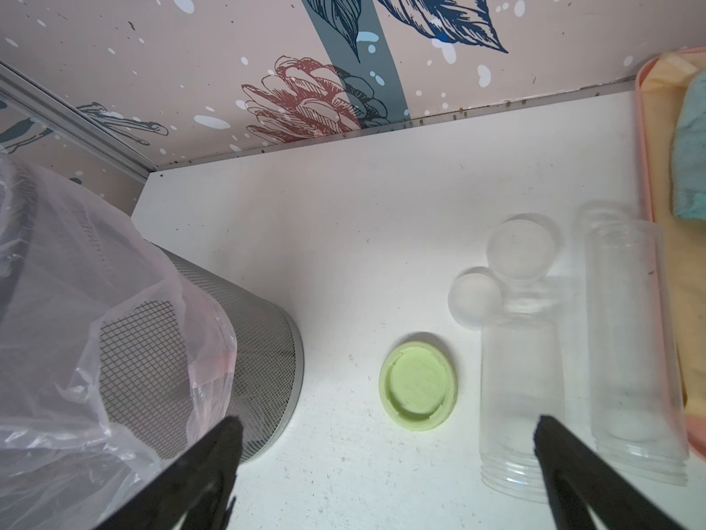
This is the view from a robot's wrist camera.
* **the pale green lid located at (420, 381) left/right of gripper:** right
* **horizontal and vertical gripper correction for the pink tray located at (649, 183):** right: 0.259 metres, up: 0.022 metres
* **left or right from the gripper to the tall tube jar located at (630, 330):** right
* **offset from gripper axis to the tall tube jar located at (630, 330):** right: 0.218 metres, down: 0.082 metres
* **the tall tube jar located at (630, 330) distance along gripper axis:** 0.152 metres
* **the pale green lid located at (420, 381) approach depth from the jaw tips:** 0.161 metres
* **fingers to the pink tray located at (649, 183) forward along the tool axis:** 0.236 metres
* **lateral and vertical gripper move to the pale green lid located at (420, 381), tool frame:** right: 0.034 metres, down: 0.153 metres
